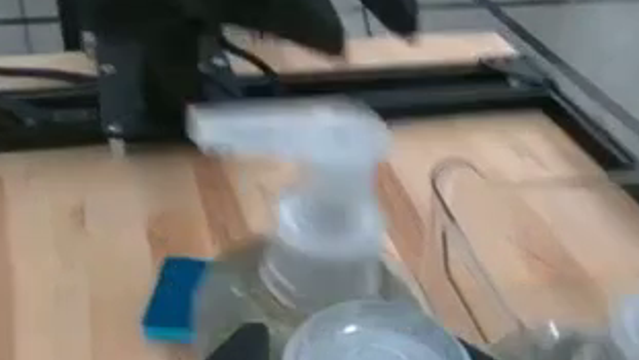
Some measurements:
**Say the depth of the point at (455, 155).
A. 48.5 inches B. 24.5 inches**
B

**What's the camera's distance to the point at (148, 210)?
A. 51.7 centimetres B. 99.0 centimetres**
A

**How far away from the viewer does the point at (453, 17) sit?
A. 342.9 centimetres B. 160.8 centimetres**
A

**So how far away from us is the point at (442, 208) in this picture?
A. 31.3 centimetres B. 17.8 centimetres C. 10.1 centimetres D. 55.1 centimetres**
D

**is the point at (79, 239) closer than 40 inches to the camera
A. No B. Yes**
B

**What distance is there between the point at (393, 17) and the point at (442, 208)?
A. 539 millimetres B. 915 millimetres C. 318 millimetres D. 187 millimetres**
C

